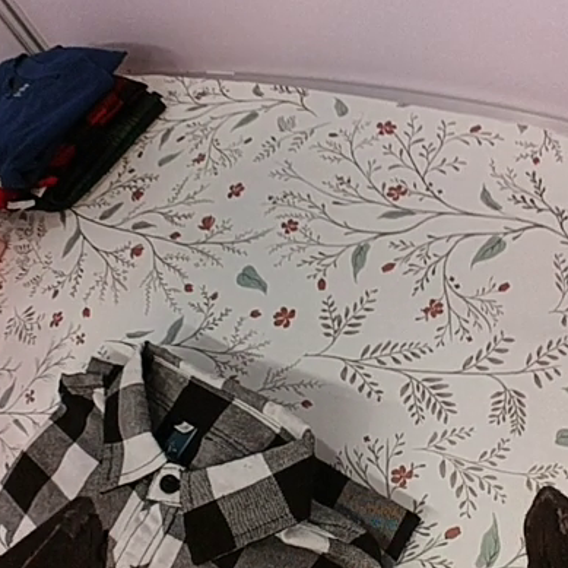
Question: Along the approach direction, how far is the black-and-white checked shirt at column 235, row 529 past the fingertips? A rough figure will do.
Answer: 10 centimetres

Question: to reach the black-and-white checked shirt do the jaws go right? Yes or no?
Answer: no

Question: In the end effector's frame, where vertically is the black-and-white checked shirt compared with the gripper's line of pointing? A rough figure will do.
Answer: down by 15 centimetres

